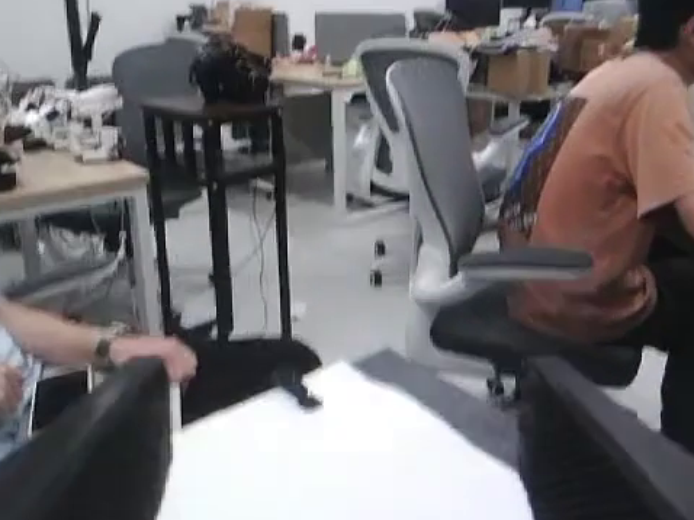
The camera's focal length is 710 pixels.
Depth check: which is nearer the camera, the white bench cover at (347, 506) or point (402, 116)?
The white bench cover at (347, 506)

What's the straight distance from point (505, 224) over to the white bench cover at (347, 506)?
Approximately 1.11 m

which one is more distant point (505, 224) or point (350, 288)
Point (350, 288)

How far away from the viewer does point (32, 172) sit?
Approximately 1.81 m

